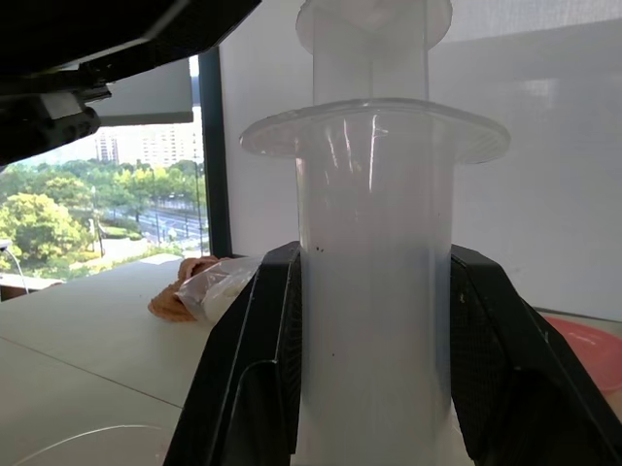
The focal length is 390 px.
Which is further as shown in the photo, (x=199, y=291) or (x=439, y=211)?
(x=199, y=291)

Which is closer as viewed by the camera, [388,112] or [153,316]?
[388,112]

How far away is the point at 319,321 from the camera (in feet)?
0.274

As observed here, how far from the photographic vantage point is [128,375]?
403mm

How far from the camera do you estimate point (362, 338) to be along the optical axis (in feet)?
0.264

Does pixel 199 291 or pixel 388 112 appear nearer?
pixel 388 112

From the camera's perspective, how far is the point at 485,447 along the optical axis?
6.5cm

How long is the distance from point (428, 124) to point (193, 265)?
1.745 feet

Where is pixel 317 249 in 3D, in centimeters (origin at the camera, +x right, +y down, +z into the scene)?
(0.2, 0.4, 8.3)

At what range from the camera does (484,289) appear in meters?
0.070

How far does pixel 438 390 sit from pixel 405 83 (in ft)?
0.219

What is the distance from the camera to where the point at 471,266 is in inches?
2.96

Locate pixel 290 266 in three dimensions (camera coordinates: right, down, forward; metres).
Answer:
(-0.003, 0.007, 0.083)

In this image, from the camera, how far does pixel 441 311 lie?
0.080m

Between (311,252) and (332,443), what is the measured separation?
1.65 inches

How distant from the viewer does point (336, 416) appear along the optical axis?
83mm

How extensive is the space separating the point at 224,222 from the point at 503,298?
2.650ft

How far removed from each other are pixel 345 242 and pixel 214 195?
76.8 cm

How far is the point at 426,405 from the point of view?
0.080m

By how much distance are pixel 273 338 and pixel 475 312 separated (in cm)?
3.6

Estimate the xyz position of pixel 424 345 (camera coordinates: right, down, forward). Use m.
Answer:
(0.024, 0.023, 0.079)
